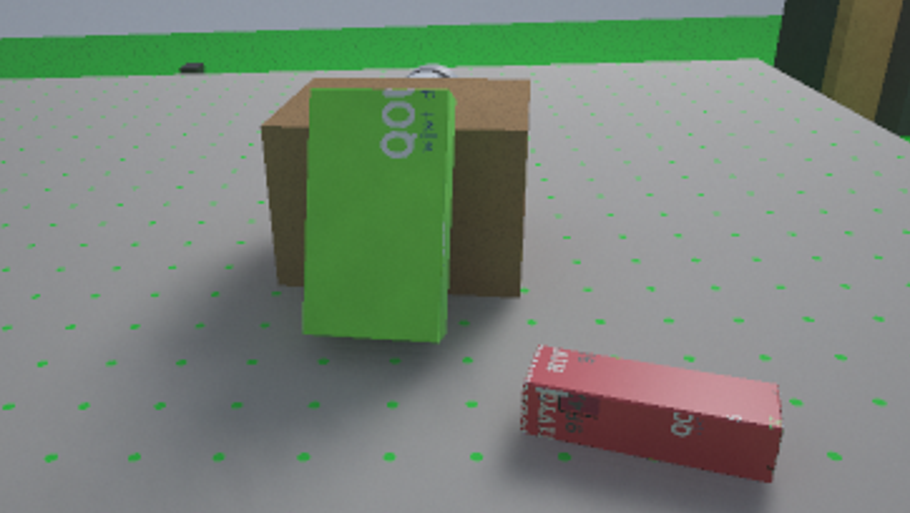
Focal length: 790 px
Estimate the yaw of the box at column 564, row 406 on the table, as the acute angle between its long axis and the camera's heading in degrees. 73
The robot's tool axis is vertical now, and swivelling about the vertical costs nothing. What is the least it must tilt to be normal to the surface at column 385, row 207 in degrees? 67
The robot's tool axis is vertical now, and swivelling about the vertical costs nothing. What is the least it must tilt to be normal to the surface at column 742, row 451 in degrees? 90
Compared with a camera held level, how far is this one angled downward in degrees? 26
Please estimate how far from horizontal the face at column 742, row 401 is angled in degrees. 0
